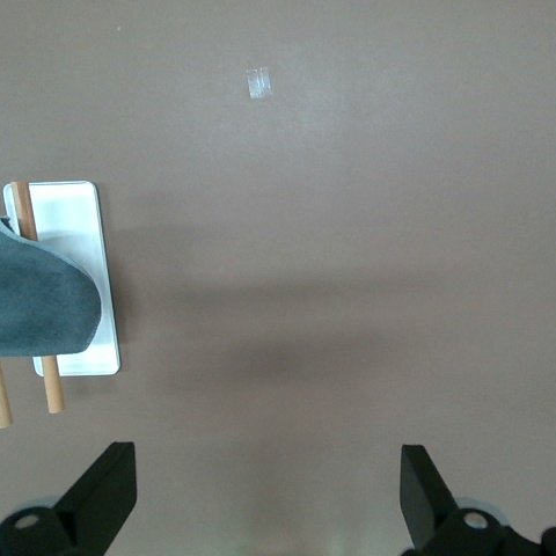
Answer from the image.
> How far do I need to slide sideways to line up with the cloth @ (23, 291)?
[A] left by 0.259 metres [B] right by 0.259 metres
A
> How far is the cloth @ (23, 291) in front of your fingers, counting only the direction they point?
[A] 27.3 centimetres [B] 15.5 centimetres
A
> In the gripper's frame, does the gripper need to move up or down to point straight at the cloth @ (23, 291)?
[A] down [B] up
B
